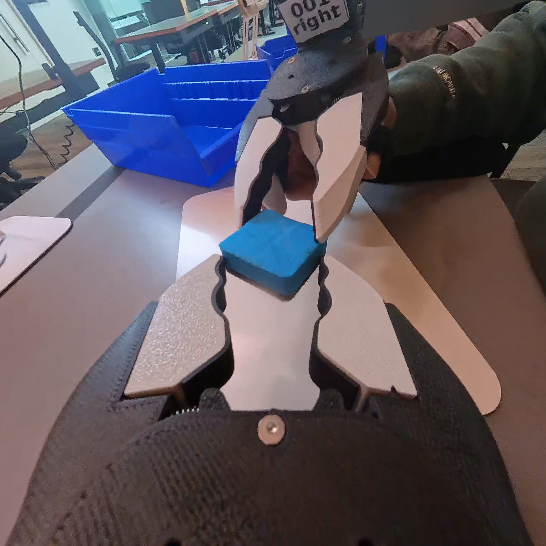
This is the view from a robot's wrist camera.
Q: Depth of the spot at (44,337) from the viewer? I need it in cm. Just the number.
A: 22.8
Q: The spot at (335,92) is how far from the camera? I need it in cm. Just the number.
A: 15.0
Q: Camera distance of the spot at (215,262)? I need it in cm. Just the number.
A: 11.6
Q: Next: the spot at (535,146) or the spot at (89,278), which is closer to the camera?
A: spot at (89,278)
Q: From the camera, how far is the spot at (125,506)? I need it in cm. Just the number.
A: 4.0
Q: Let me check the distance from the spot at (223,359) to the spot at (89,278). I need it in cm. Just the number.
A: 28.3
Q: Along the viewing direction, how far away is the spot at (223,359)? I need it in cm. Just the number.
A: 7.1
